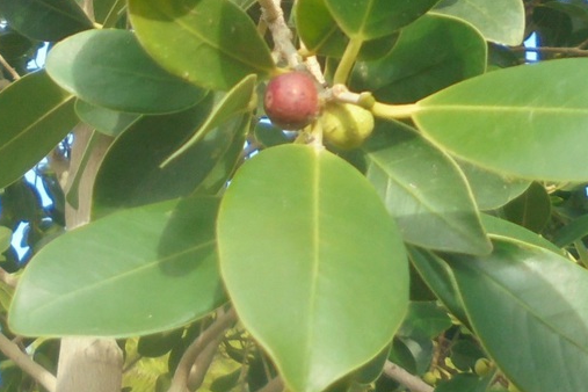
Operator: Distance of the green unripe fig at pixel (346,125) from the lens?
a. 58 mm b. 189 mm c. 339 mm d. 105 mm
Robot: c
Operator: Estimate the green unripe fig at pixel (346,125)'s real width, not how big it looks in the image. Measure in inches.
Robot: 0.5 in.
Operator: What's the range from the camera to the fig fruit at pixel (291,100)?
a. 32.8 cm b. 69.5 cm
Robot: a
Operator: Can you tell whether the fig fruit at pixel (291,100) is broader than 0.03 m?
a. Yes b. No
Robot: b
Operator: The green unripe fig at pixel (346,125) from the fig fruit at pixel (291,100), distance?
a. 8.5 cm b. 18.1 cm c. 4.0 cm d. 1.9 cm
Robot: d
